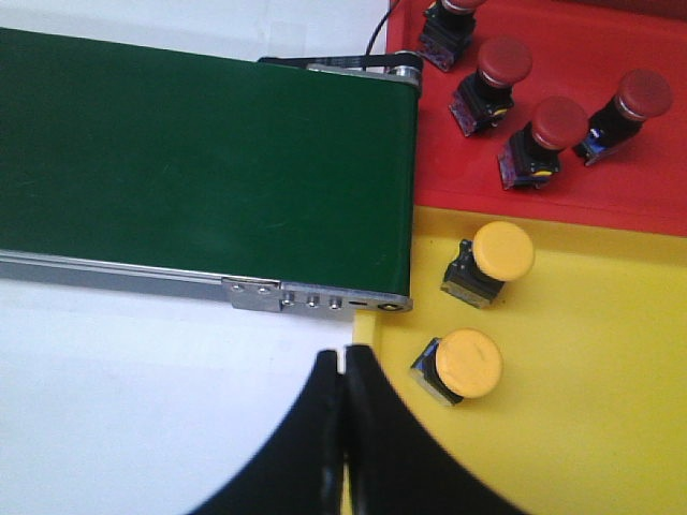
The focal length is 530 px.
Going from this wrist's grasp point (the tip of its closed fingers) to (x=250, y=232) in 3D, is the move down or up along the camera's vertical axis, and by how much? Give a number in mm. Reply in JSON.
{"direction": "up", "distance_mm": 40}

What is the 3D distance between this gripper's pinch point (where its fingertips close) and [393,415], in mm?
33

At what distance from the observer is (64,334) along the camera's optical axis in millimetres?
355

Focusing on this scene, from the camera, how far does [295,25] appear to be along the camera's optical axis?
17.88 inches

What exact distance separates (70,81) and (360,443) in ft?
1.101

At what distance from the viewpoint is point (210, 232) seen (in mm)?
314

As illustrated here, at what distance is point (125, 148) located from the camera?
0.325 meters

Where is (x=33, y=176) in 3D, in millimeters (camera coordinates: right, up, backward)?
(-180, 40, -314)

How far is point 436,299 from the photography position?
0.386 metres

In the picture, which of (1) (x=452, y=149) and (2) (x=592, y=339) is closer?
(2) (x=592, y=339)

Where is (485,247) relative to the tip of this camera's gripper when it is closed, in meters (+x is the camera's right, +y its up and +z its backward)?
(0.085, 0.031, -0.203)

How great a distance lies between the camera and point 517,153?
0.389m

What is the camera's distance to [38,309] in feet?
1.175

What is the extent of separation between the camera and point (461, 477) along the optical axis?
6.8cm

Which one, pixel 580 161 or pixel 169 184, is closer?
pixel 169 184

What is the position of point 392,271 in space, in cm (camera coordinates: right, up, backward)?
(3.1, -1.6, -31.7)

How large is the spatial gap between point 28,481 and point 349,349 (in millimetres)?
310

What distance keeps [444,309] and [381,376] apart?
29.4 centimetres

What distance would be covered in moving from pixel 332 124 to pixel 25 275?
233 mm

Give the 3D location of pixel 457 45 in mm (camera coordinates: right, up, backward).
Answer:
(93, 158, -421)

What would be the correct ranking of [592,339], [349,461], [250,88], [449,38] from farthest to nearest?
[449,38], [592,339], [250,88], [349,461]

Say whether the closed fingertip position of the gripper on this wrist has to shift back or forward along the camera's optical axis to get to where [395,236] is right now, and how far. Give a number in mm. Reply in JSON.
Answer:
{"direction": "forward", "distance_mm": 208}

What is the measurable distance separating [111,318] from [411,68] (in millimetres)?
267

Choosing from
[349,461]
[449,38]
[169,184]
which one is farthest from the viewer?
[449,38]

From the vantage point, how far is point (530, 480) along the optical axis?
1.141 ft

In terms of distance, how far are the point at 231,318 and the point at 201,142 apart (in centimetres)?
12.2
